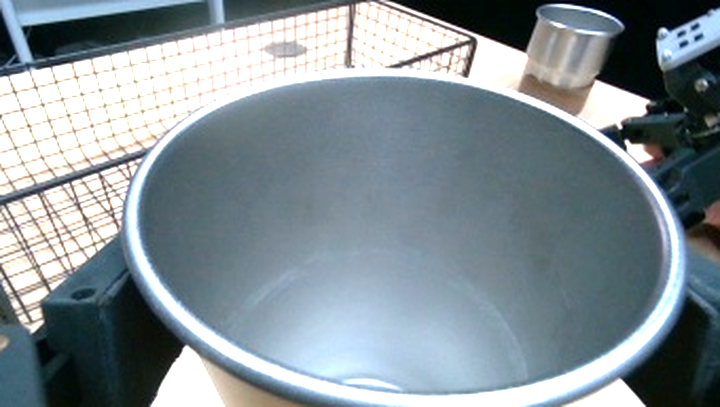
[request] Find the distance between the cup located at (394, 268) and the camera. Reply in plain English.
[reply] Relative to the camera, the cup located at (394, 268) sits at a depth of 129 millimetres.
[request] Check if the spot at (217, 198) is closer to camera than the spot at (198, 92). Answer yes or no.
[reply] yes
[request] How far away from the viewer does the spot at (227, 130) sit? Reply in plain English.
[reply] The z-distance from the camera to the spot at (227, 130) is 85 millimetres.
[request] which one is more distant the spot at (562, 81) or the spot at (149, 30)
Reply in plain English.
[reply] Depth comparison of the spot at (562, 81) and the spot at (149, 30): the farther is the spot at (149, 30).
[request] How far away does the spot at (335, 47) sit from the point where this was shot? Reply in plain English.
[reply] Relative to the camera, the spot at (335, 47) sits at a depth of 543 millimetres.
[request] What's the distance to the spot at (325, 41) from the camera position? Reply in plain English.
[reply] The camera sees the spot at (325, 41) at a depth of 552 millimetres.
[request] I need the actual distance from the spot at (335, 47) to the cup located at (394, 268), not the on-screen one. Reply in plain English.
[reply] As the crow flies, the spot at (335, 47) to the cup located at (394, 268) is 462 millimetres.
